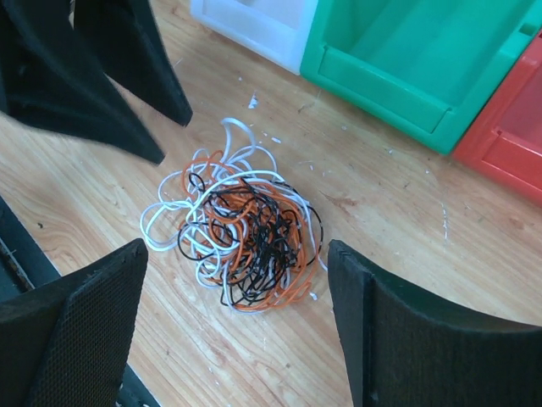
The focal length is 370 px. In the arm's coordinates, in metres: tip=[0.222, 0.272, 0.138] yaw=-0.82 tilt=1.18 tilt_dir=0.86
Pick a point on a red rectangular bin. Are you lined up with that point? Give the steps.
Red rectangular bin: pixel (531, 152)
Spot straight below the gripper: (280, 273)
Offset right in the picture ≈ 0.146 m
Offset up in the picture ≈ 0.062 m
Picture right, in the arm's axes = (cos(yaw), sin(yaw)) = (cos(-0.82), sin(-0.82)) = (0.682, -0.731)
Picture up, in the arm's axes = (-sin(yaw), cos(yaw)) = (0.731, 0.682)
Move = offset right × picture right + offset up × picture up = 0.146 × (0.682, -0.731) + 0.062 × (0.731, 0.682) = (0.145, -0.064) m
Target = tip + move = (0.222, 0.272) + (0.145, -0.064) = (0.367, 0.208) m
Length of the move = √(0.145² + (-0.064)²) = 0.158 m
Lined up (within 0.02 m)? 0.158 ≥ 0.02, so no
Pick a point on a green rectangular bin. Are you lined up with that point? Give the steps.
Green rectangular bin: pixel (413, 58)
Spot straight below the gripper: (280, 273)
Offset right in the picture ≈ 0.103 m
Offset up in the picture ≈ 0.164 m
Picture right, in the arm's axes = (cos(yaw), sin(yaw)) = (cos(-0.82), sin(-0.82)) = (0.682, -0.731)
Picture up, in the arm's axes = (-sin(yaw), cos(yaw)) = (0.731, 0.682)
Move = offset right × picture right + offset up × picture up = 0.103 × (0.682, -0.731) + 0.164 × (0.731, 0.682) = (0.190, 0.037) m
Target = tip + move = (0.222, 0.272) + (0.190, 0.037) = (0.412, 0.309) m
Length of the move = √(0.190² + 0.037²) = 0.194 m
Lined up (within 0.02 m)? 0.194 ≥ 0.02, so no
